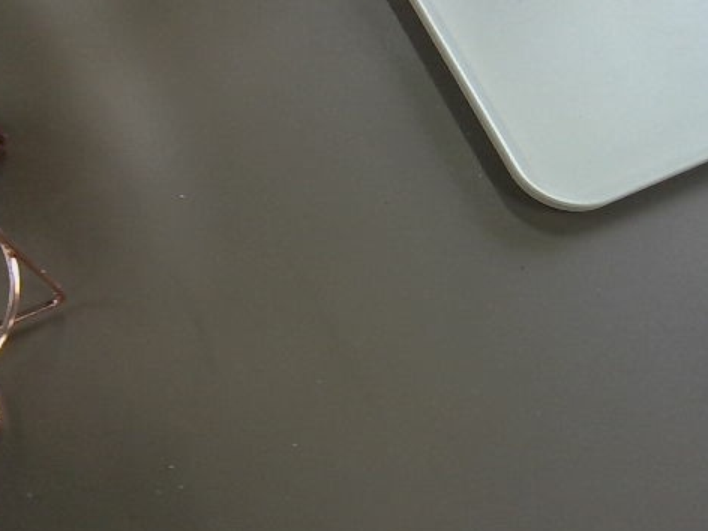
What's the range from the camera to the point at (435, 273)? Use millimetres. 338 mm
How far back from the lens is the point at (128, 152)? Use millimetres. 352 mm
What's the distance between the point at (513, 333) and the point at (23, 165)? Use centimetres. 25.2 cm
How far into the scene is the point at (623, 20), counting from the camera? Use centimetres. 39.7 cm
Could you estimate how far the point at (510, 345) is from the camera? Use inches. 12.8 in
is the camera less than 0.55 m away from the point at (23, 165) Yes
